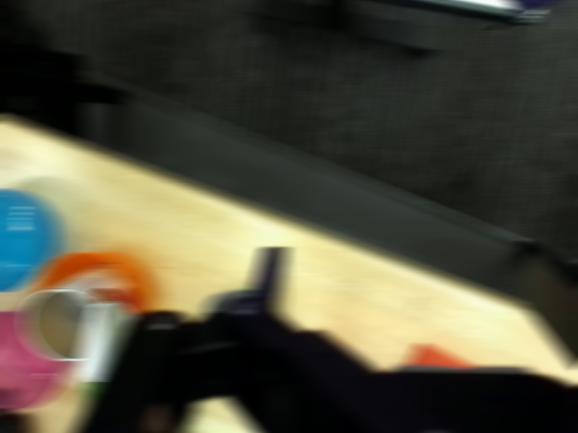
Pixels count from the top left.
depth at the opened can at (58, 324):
49.3 cm
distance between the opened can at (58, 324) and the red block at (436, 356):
41.1 cm
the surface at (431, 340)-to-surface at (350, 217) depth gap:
95.8 cm
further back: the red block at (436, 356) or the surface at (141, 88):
The surface at (141, 88)
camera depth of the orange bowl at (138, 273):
51.4 cm
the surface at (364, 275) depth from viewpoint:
48.9 cm
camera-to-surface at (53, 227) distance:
52.9 cm
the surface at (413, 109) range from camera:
133.6 cm
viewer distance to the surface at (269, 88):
143.1 cm
